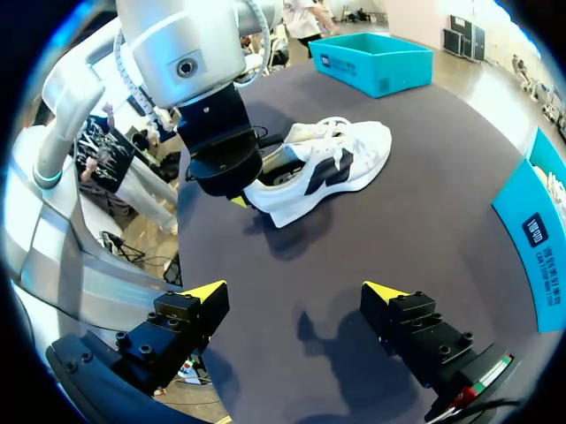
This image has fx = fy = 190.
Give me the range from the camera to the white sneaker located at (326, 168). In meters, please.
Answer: About 0.270 meters
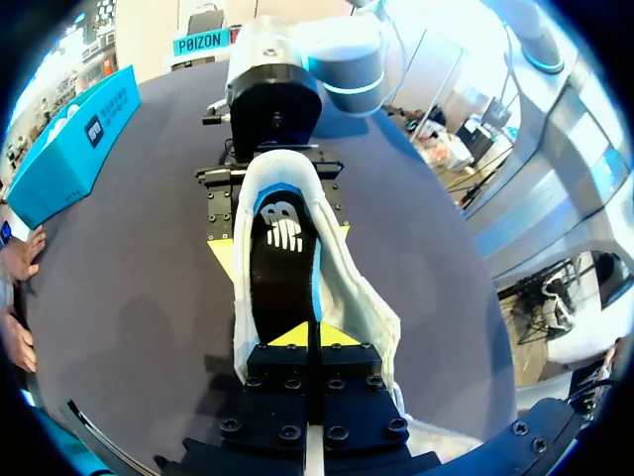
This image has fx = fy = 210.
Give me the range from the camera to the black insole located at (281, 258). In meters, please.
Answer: About 0.156 meters
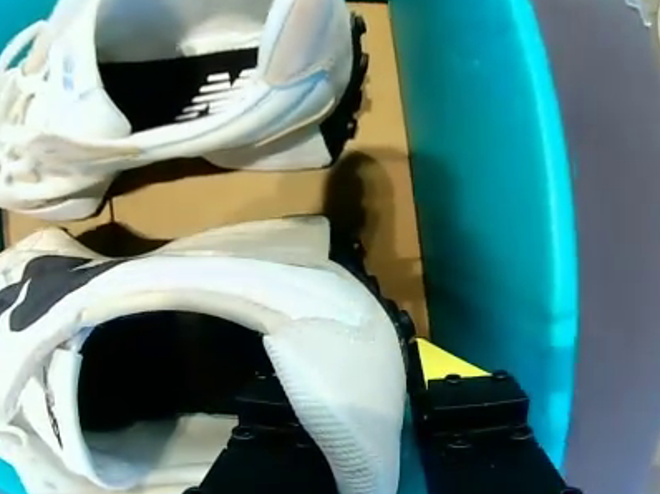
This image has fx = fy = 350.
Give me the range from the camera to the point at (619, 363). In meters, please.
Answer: About 0.237 meters
